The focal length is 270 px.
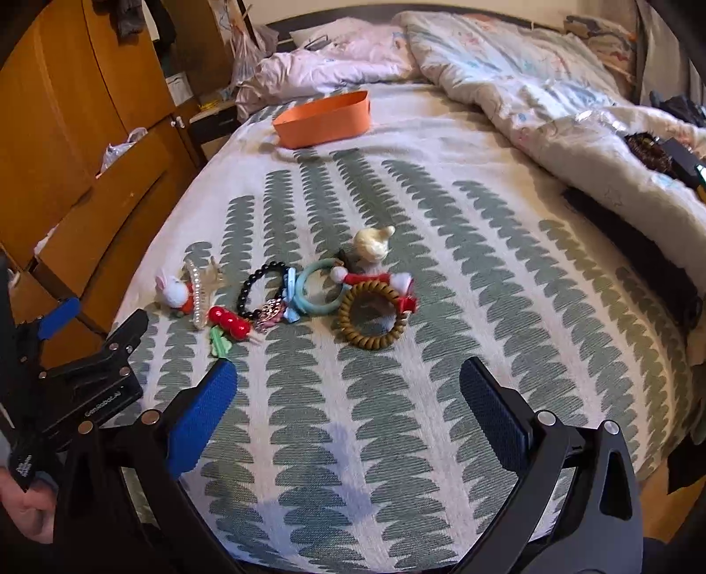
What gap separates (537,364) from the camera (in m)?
0.17

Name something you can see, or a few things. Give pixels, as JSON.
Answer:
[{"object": "coil tie", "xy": [373, 316]}]

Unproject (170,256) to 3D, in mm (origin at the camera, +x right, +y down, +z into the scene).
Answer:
(-262, -40, 342)

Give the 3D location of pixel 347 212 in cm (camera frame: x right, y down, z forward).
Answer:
(-0.2, -8.8, 33.1)

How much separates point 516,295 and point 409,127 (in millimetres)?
409

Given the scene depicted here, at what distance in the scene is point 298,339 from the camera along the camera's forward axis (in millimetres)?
237

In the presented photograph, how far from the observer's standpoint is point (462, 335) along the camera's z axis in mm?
201

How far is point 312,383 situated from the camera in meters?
0.21

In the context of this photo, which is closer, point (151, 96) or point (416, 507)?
point (416, 507)

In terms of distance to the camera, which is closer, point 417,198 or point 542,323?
point 542,323

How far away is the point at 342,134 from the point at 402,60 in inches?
26.56

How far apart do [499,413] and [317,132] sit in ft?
1.74

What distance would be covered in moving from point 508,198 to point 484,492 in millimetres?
316

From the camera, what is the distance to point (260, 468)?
0.16 m

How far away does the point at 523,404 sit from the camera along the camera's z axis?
0.230 ft

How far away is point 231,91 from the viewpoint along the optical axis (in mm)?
1075

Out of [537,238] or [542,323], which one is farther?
[537,238]

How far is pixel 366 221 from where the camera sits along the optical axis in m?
0.30
